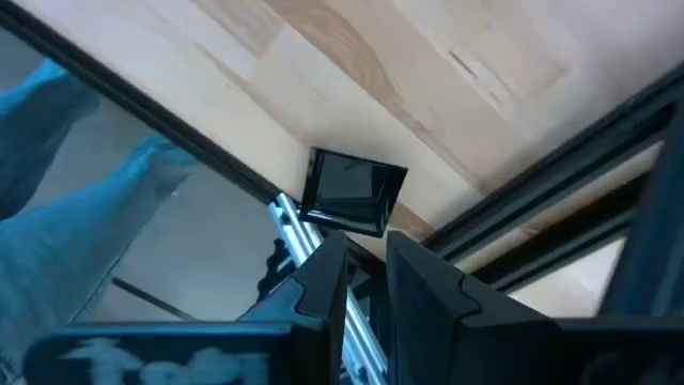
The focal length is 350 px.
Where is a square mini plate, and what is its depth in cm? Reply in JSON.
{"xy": [353, 186], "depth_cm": 23.3}
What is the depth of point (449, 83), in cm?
19.6
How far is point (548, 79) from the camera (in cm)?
18.8
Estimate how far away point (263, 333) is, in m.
0.034
